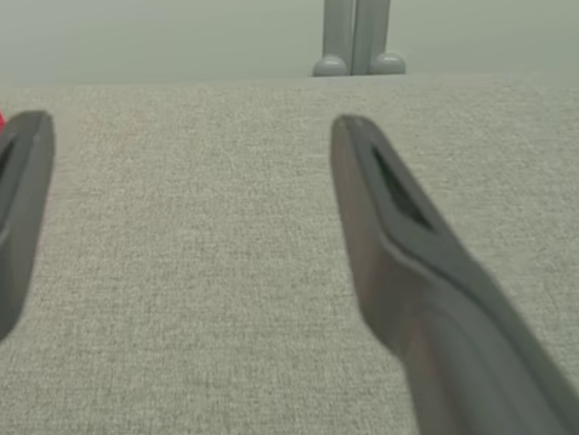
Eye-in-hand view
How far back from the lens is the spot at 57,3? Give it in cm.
Approx. 70.7 cm.
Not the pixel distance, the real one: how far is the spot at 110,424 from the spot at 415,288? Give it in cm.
Approx. 18.8 cm.
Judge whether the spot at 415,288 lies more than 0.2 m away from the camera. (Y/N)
N.
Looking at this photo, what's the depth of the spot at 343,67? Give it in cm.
Approx. 80.0 cm.
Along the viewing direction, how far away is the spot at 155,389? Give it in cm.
Approx. 25.6 cm.
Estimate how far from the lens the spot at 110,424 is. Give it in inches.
Approx. 9.6 in.
